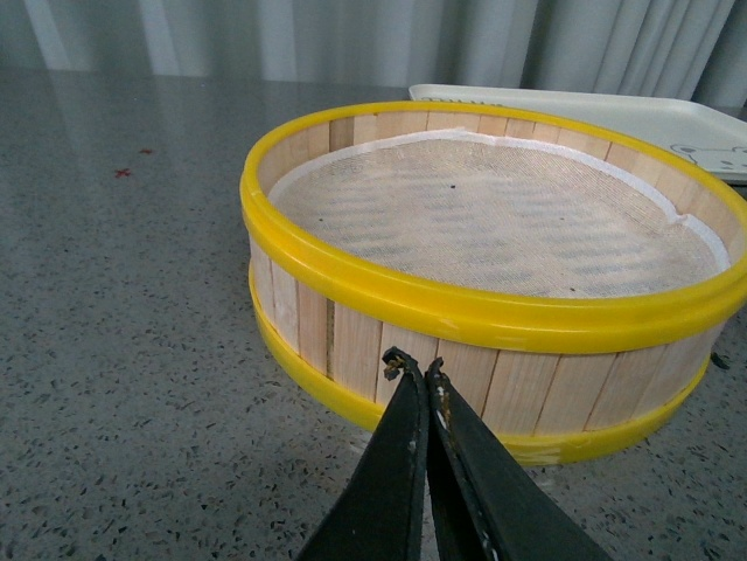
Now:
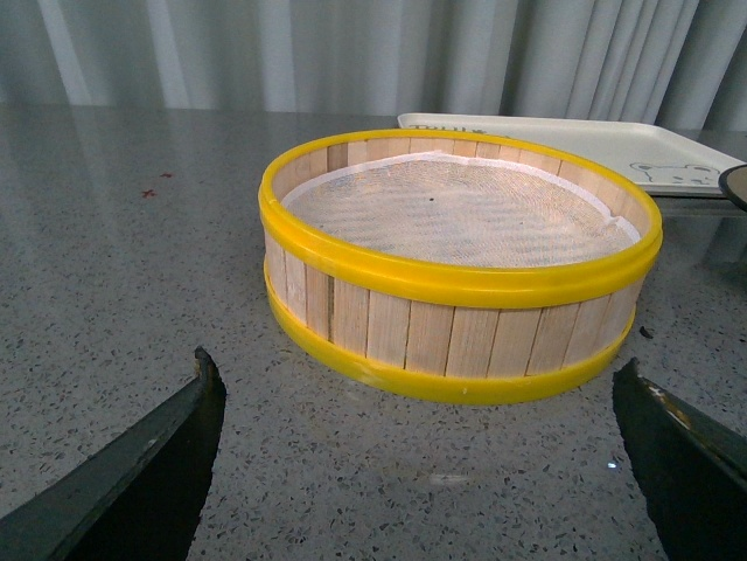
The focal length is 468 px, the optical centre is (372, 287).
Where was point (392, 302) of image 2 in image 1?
[413, 338]
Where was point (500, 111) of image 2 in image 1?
[521, 83]
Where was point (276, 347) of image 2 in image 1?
[260, 378]
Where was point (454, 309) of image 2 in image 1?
[498, 352]
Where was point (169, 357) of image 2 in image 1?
[125, 390]
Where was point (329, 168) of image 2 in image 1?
[332, 148]
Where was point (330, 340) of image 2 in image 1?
[329, 376]
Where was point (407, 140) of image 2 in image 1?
[425, 115]
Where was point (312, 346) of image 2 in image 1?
[306, 380]
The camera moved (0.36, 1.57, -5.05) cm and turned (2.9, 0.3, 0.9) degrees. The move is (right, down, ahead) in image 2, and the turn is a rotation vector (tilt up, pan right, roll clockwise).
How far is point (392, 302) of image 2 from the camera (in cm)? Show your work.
In image 1: (413, 338)
Lens distortion: small
Without the rotation = (413, 338) rotated by (-2.9, -0.3, -0.9) degrees = (412, 361)
Disparity in y = 361 - 302 = 59 px
Pixels from centre = 361 - 287 = 74 px
Depth = (focal length · move down - pixels from centre · move ahead) / disparity = (468 · 1.57 - 74 · (-5.05)) / 59 = (734.76 - (-373.7)) / 59 = 1108.46 / 59 = 18.8 cm
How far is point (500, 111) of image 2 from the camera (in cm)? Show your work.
In image 1: (521, 83)
Lens distortion: small
Without the rotation = (521, 83) rotated by (-2.9, -0.3, -0.9) degrees = (512, 109)
Disparity in x = 512 - 500 = 12 px
Pixels from centre = 512 - 372 = 140 px
Depth = (focal length · move right - pixels from centre · move ahead) / disparity = (468 · 0.36 - 140 · (-5.05)) / 12 = (168.48 - (-707)) / 12 = 875.48 / 12 = 73.0 cm
